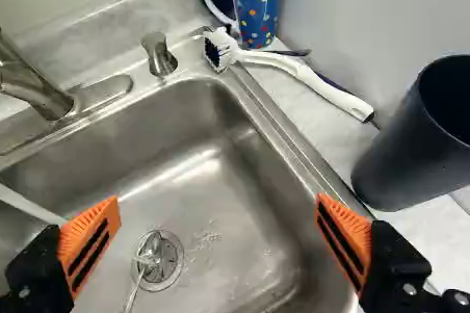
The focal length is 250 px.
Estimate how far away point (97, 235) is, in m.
0.151
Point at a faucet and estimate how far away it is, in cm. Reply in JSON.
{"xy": [161, 60], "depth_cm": 43.4}
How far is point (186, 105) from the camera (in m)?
0.482
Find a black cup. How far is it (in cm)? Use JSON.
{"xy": [462, 127], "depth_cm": 21.9}
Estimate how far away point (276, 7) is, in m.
0.389
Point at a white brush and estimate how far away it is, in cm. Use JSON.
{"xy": [224, 52], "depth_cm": 40.0}
